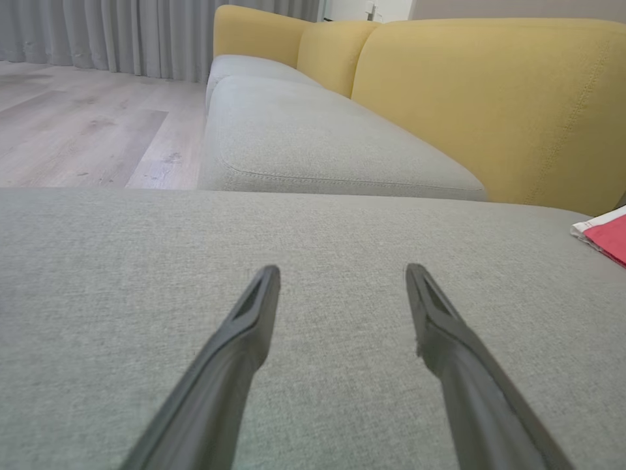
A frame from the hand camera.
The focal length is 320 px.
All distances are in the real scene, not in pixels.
The Euclidean distance from point 121,298 to point 484,21 measures 100 centimeters.
Point 121,298 is at a depth of 17 centimeters.
The difference in camera distance, point 424,76 minus point 596,291, is 71 centimeters.
A straight line from point 385,376 to point 596,291 would be 22 centimeters long.
Point 385,376 lies at roughly 14 centimeters from the camera.
